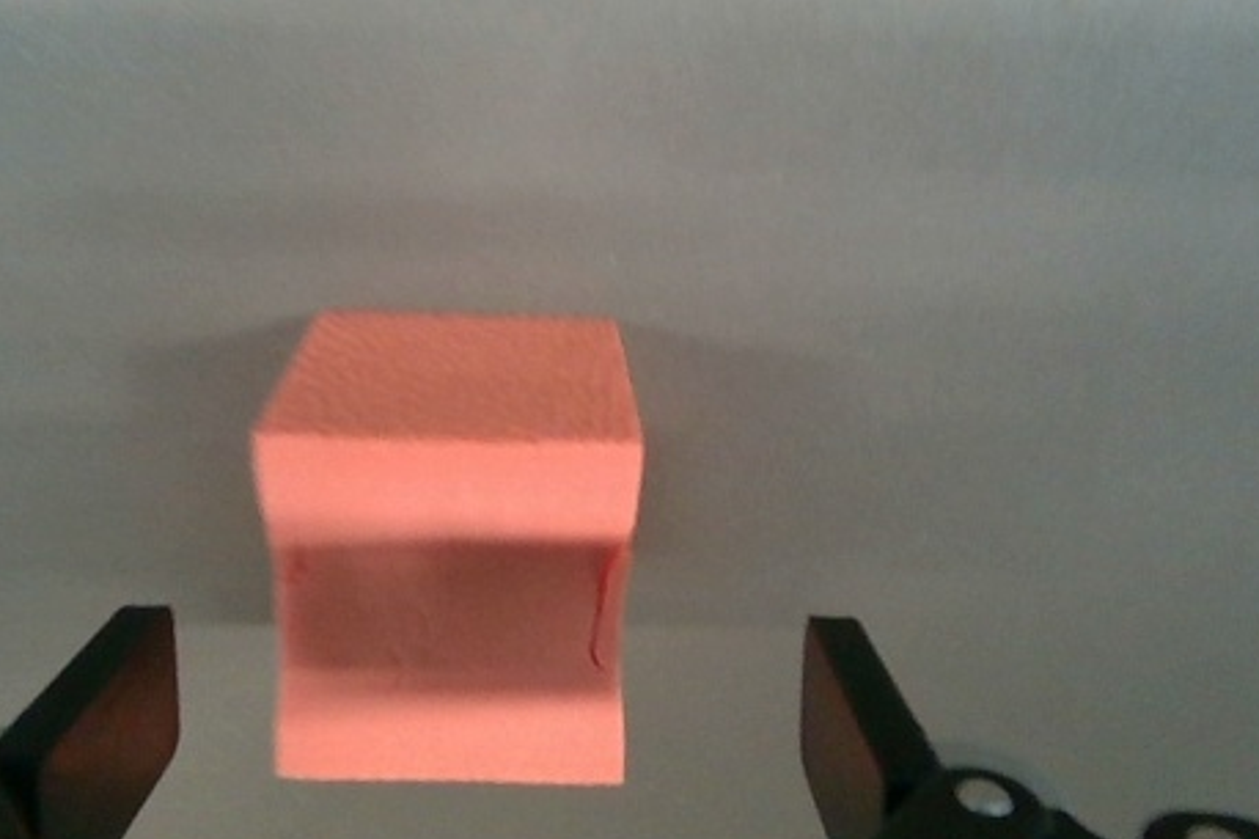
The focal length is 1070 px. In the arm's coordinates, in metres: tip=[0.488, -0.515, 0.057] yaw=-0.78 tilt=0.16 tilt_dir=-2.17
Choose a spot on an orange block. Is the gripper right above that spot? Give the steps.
Orange block: pixel (454, 551)
Where the gripper would land: (491, 676)
Error right in the image ≈ -0.005 m
Error up in the image ≈ 0.022 m
Image right, in the arm's axes = (cos(yaw), sin(yaw)) = (cos(-0.78), sin(-0.78)) = (0.711, -0.703)
Image up, in the arm's axes = (-sin(yaw), cos(yaw)) = (0.703, 0.711)
Move = error right × image right + error up × image up = -0.005 × (0.711, -0.703) + 0.022 × (0.703, 0.711) = (0.012, 0.019) m
New position = tip + move = (0.488, -0.515) + (0.012, 0.019) = (0.500, -0.496) m
Length of the move = √(0.012² + 0.019²) = 0.022 m
Lined up (within 0.02 m)? 0.022 ≥ 0.02, so no
